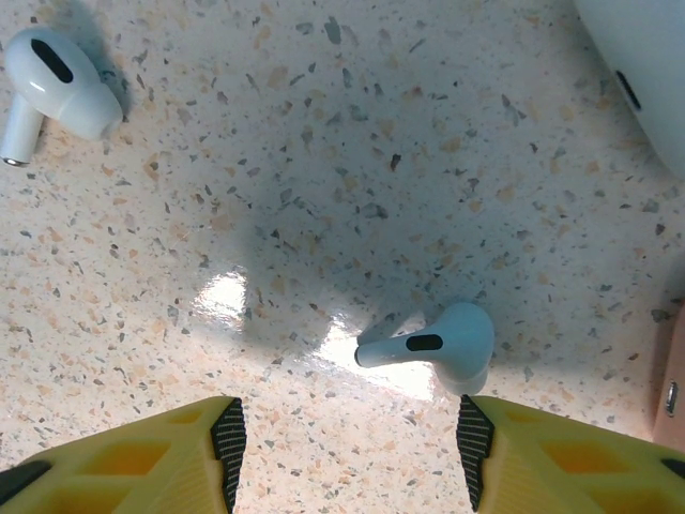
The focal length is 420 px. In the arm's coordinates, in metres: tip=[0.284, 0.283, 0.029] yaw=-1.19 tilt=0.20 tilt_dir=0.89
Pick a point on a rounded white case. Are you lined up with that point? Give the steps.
Rounded white case: pixel (649, 64)
Spot straight below the gripper: (356, 373)
Gap right in the image: about 0.051 m
Gap up in the image: about 0.070 m
Image right, in the arm's axes = (cos(yaw), sin(yaw)) = (cos(-1.19), sin(-1.19)) = (0.372, -0.928)
Image up, in the arm's axes = (-sin(yaw), cos(yaw)) = (0.928, 0.372)
Move = gap right * image right + gap up * image up = 0.051 * (0.372, -0.928) + 0.070 * (0.928, 0.372) = (0.084, -0.021) m
Target = tip + move = (0.284, 0.283) + (0.084, -0.021) = (0.368, 0.262) m
Distance to move = sqrt(0.084^2 + (-0.021)^2) = 0.087 m
Lined up (within 0.02 m)? 0.087 >= 0.02, so no
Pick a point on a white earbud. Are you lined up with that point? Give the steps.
White earbud: pixel (434, 346)
Spot straight below the gripper: (356, 373)
Gap right in the image: about 0.018 m
Gap up in the image: about 0.015 m
Image right, in the arm's axes = (cos(yaw), sin(yaw)) = (cos(-1.19), sin(-1.19)) = (0.372, -0.928)
Image up, in the arm's axes = (-sin(yaw), cos(yaw)) = (0.928, 0.372)
Move = gap right * image right + gap up * image up = 0.018 * (0.372, -0.928) + 0.015 * (0.928, 0.372) = (0.021, -0.011) m
Target = tip + move = (0.284, 0.283) + (0.021, -0.011) = (0.305, 0.272) m
Distance to move = sqrt(0.021^2 + (-0.011)^2) = 0.024 m
Lined up (within 0.02 m)? 0.024 >= 0.02, so no
